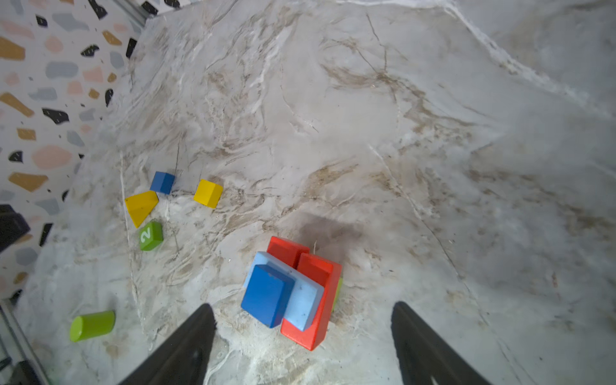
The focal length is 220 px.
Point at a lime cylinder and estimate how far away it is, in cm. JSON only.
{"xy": [92, 326], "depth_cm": 29.5}
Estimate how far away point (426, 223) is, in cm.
18.9
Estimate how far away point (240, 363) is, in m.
0.22
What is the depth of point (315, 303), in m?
0.15
